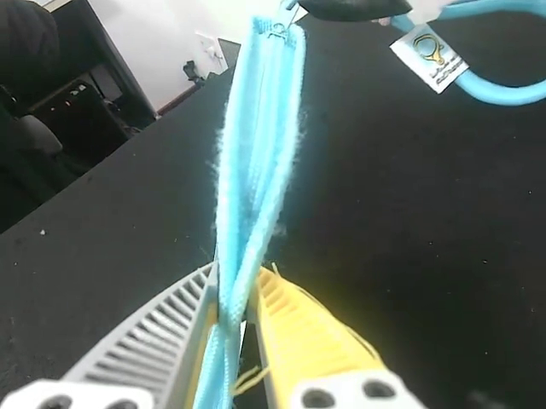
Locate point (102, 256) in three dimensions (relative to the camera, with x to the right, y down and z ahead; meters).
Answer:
(-0.157, 0.055, 0.380)

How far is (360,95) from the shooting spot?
41.7 cm

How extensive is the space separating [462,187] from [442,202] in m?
0.021

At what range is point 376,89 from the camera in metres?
0.414

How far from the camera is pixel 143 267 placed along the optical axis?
35.3 centimetres

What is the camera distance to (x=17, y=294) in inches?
15.23

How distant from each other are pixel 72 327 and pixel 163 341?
29.3 centimetres

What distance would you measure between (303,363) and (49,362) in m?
0.316

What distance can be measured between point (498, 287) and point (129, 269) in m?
0.295

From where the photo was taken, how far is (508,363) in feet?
0.729

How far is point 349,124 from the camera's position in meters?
0.394

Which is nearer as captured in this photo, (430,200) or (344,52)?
(430,200)

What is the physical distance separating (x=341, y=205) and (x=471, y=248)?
0.338 ft

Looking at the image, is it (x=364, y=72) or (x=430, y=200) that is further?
(x=364, y=72)

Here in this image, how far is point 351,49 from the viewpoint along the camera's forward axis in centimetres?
47.9

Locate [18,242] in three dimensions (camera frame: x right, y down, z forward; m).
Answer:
(-0.279, 0.049, 0.443)

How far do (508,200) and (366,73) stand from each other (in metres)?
0.219

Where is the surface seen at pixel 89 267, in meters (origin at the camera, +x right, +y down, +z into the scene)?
(-0.169, 0.065, 0.377)

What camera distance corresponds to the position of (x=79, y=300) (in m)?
0.355

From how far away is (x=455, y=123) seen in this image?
1.139ft
